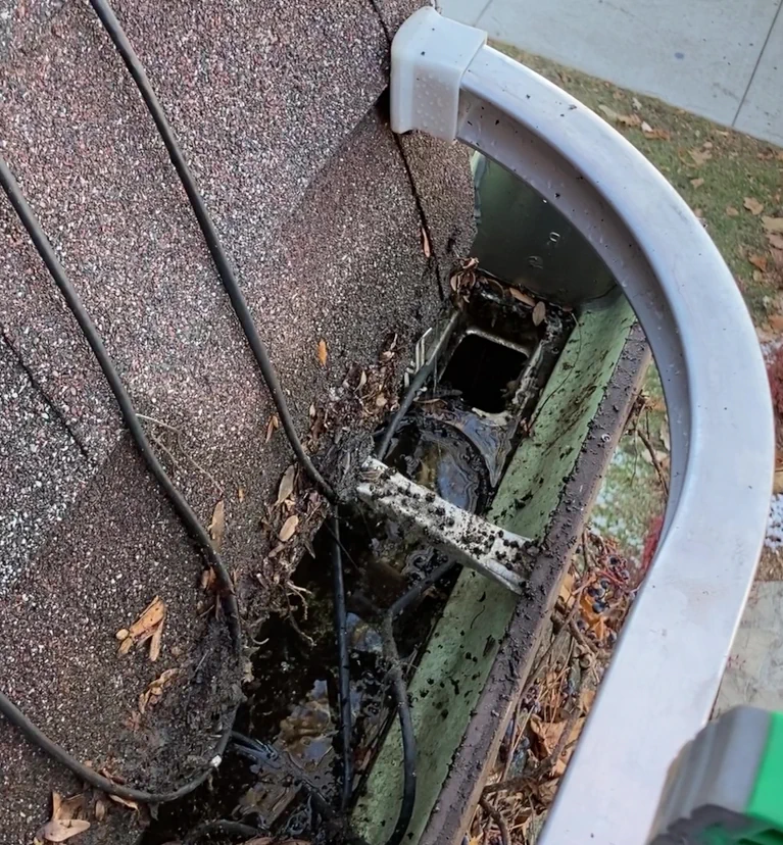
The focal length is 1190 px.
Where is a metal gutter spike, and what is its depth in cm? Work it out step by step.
Location: (446, 526)
Edge pixels: (362, 475), (526, 575)
Span in pixels = sqrt((526 - 362)**2 + (575 - 475)**2) = 192 px
True span ~ 13.5 cm
Distance from the camera = focal length * true span / span in pixels = 1190 * 13.5 / 192 = 83.7 cm
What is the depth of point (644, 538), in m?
1.13
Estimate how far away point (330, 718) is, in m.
0.88
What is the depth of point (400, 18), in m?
0.79
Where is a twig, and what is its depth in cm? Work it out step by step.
Location: (181, 449)
Edge pixels: (137, 413), (223, 492)
Span in pixels = sqrt((223 - 137)**2 + (492 - 413)**2) = 117 px
True span ~ 7.3 cm
Distance from the camera = focal length * true span / span in pixels = 1190 * 7.3 / 117 = 74.2 cm
